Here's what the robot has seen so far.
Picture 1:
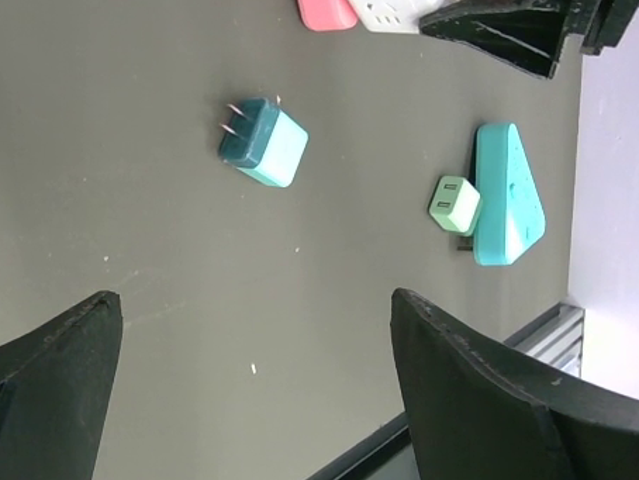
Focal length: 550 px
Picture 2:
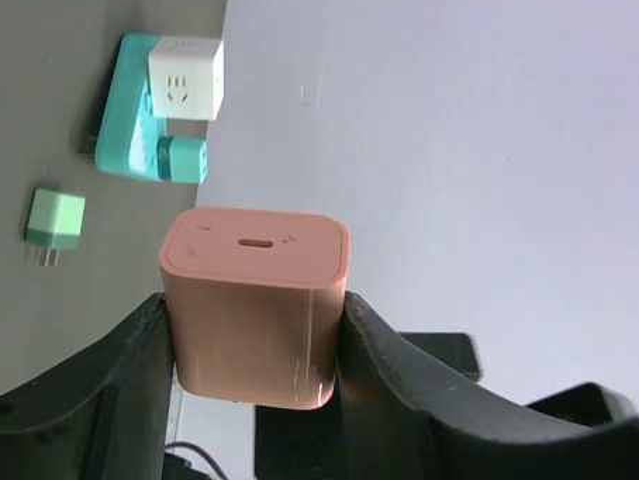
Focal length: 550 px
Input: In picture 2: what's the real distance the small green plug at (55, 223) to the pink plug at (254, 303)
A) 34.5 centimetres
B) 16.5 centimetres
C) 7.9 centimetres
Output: A
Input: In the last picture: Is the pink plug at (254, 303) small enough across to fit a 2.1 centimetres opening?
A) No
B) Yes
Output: A
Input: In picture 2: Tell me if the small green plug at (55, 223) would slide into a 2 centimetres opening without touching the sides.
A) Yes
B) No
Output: B
